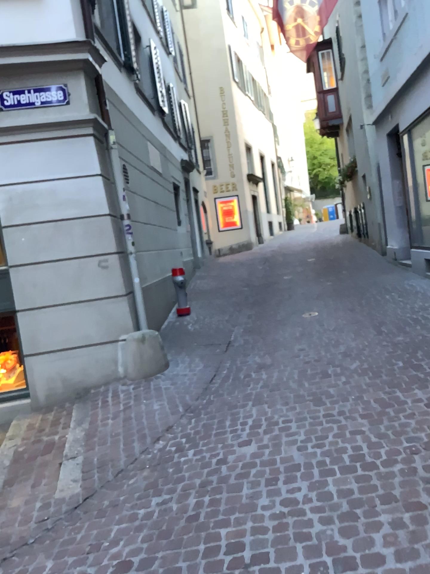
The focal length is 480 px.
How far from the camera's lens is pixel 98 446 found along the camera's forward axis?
3.70 metres

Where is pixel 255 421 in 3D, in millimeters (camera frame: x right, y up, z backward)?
(300, -1020, -3498)

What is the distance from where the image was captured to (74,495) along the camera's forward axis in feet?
10.2

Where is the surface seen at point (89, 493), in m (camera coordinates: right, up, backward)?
(-0.80, -1.36, -3.09)

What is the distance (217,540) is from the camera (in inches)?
88.9

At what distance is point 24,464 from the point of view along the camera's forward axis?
377 centimetres

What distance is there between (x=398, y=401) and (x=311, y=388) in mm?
758

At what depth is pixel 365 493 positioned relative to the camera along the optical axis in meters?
2.36

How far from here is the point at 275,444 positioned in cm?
309

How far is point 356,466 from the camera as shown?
2.62m

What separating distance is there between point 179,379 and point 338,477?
8.10 ft

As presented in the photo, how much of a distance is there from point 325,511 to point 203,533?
0.59 meters

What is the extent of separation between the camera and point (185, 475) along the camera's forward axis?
2980mm

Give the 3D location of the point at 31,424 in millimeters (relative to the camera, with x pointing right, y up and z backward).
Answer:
(-1734, -1357, -4582)

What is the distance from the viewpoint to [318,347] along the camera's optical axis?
15.9ft
